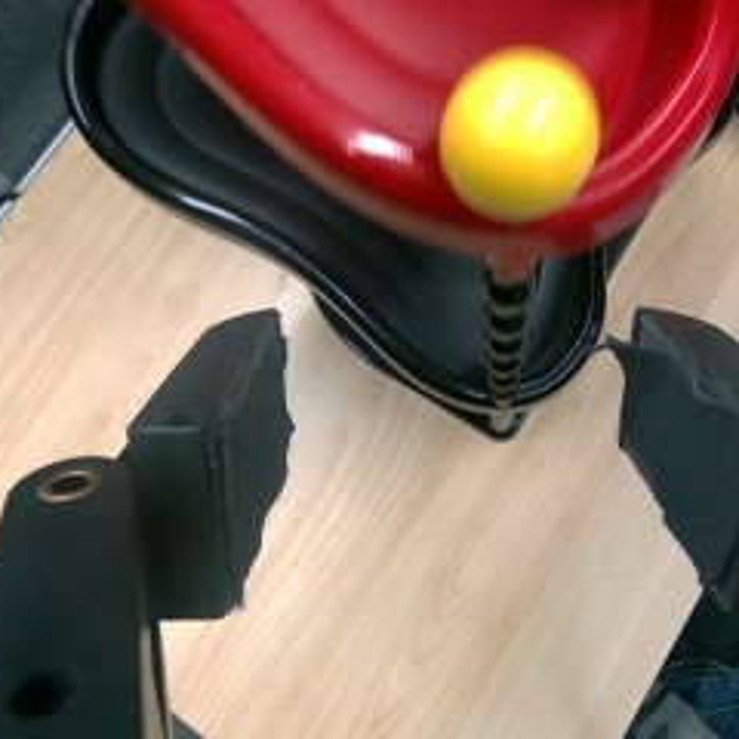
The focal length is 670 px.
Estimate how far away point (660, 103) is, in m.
0.157
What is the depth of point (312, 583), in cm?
45.1
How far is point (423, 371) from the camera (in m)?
0.347
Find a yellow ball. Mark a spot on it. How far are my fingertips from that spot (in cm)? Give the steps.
Where the fingertips would meet: at (439, 341), depth ~ 10.8 cm
Yellow ball: at (524, 130), depth ~ 12.2 cm
Forward = object depth - fingertip depth = 12.2 - 10.8 = 1.4 cm
Right of the fingertips ~ 1.6 cm
Down from the fingertips ~ -3.9 cm
Distance = sqrt(forward**2 + right**2 + down**2) = sqrt(1.4**2 + 1.6**2 + (-3.9)**2) = 4.4 cm
